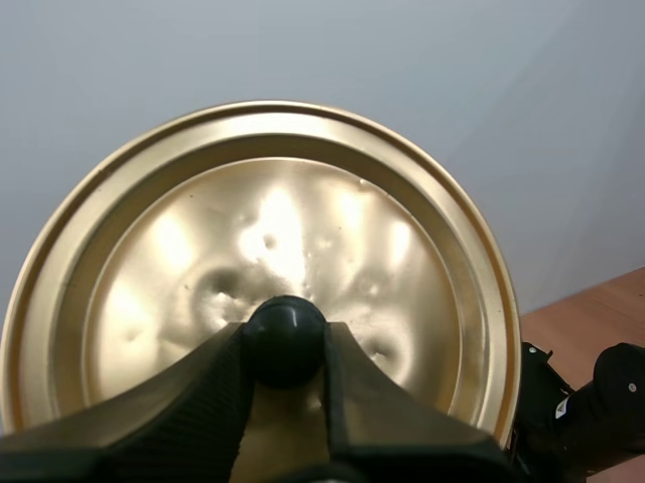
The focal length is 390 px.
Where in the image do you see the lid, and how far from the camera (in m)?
(262, 221), 0.154 m

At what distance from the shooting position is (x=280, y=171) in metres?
0.16

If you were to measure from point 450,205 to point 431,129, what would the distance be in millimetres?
347

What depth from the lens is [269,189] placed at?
0.16 metres

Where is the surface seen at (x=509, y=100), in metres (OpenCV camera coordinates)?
(0.227, -0.178, 0.493)

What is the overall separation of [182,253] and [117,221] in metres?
0.03

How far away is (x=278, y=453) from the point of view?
13.4 centimetres

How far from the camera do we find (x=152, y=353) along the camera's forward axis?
0.454ft

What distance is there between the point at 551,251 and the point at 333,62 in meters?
0.47

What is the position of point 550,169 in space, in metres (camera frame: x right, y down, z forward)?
(0.319, -0.103, 0.562)

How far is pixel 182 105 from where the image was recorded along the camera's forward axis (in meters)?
0.36

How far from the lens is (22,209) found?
1.158 ft

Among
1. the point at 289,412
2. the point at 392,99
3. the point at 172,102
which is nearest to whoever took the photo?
the point at 289,412

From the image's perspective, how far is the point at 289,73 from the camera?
383mm

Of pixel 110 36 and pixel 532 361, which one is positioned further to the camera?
pixel 532 361

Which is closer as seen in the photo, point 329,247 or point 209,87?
point 329,247

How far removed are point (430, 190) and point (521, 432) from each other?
32.0 centimetres

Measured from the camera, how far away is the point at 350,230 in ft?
0.52
